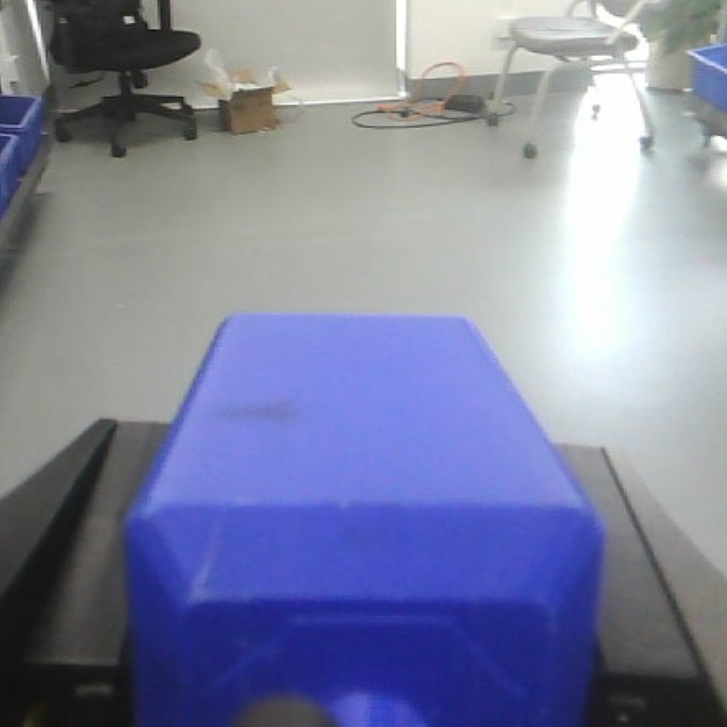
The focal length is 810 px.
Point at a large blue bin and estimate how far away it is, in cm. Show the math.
Position in the image: (365, 539)
Edge pixels: (126, 529), (600, 529)
Apparent span = 600 - 126 = 474 px
Actual span: about 4.2 cm
Distance = focal length * actual span / apparent span = 810 * 4.2 / 474 = 7.2 cm
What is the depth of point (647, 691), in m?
0.073
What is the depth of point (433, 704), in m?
0.069
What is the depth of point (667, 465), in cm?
161.1
